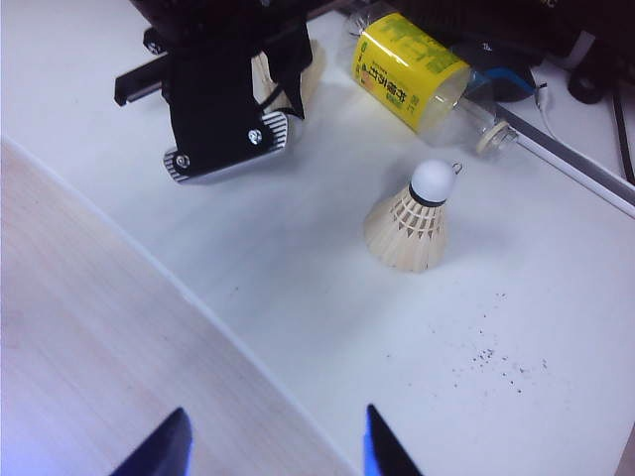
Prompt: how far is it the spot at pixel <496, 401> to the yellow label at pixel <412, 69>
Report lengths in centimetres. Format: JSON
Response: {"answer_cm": 25}

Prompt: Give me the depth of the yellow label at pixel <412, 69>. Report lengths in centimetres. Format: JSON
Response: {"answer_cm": 36}

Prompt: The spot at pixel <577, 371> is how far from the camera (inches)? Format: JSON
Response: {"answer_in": 12}

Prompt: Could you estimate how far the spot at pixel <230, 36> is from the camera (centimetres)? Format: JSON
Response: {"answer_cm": 24}

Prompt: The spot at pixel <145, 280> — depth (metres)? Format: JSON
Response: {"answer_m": 0.37}

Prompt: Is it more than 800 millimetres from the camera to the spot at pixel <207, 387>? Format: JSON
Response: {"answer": false}

